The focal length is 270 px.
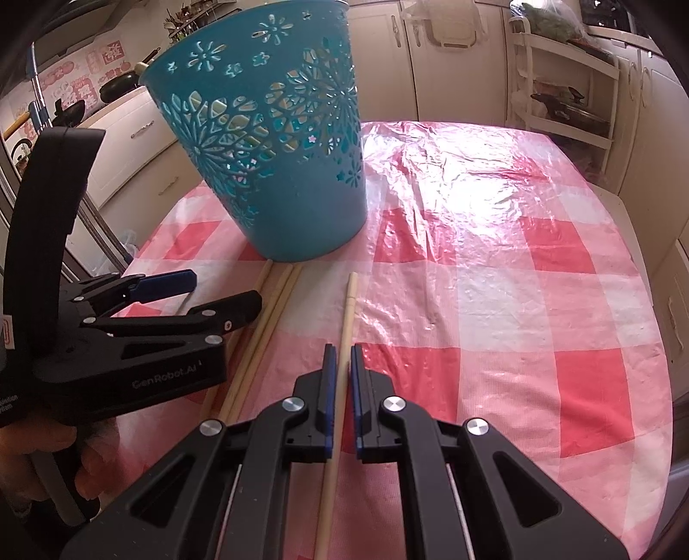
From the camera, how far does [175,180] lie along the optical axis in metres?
1.05

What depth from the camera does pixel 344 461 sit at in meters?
0.10

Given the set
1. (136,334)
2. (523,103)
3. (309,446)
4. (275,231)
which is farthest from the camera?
(523,103)

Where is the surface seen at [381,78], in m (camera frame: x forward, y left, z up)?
(0.779, -0.145, 0.808)

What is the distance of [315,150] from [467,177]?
0.506 feet

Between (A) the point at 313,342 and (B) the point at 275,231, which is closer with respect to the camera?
(A) the point at 313,342

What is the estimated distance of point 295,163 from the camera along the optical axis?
12.5 cm

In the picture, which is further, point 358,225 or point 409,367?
point 358,225

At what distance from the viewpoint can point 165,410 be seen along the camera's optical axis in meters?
0.13

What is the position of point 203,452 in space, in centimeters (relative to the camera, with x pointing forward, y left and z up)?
(5.3, 3.7, -4.4)

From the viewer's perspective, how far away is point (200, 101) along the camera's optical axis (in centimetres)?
8.5

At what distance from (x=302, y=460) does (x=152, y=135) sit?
1.35 meters

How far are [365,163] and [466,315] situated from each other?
0.19 m

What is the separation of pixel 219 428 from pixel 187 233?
249 millimetres

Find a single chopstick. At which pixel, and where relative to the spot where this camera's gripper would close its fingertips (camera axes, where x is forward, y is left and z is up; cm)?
(349, 302), offset (2.0, -0.2, 2.9)

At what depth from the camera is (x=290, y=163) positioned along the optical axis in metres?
0.12

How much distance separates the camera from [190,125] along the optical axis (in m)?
0.10

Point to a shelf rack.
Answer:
[569, 86]

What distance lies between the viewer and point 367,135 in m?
0.30
